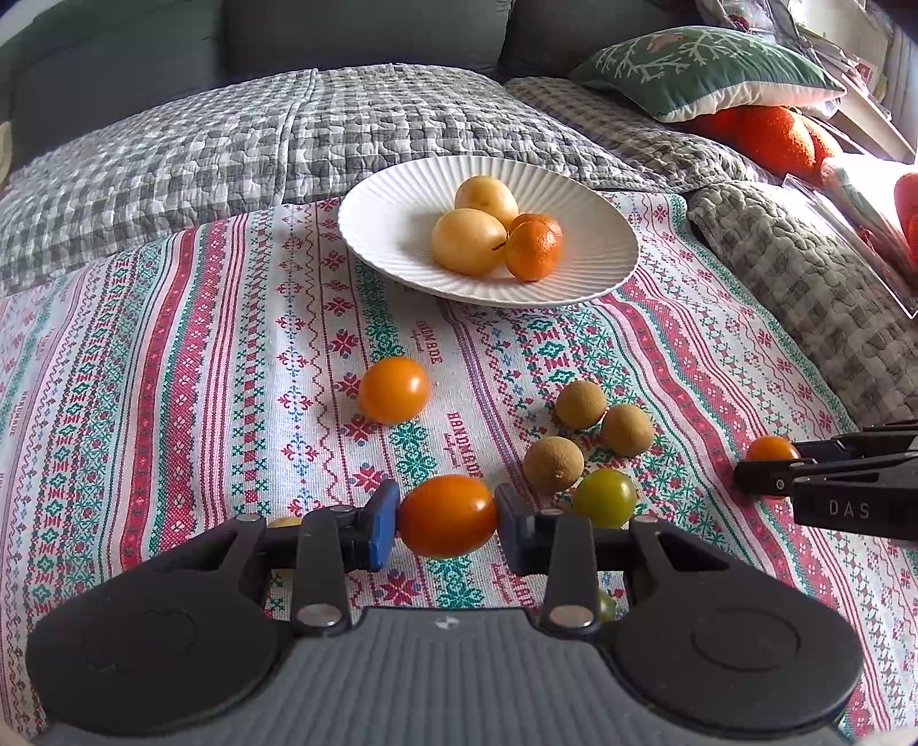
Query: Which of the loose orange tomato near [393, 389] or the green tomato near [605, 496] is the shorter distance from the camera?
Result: The green tomato is in front.
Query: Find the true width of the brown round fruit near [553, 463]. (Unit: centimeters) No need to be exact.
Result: Somewhere near 3 centimeters.
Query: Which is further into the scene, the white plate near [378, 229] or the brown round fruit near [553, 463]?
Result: The farther one is the white plate.
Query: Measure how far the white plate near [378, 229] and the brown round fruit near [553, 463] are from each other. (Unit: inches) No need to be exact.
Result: Somewhere around 8 inches.
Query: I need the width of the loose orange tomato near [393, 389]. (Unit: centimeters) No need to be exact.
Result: Just about 4 centimeters.
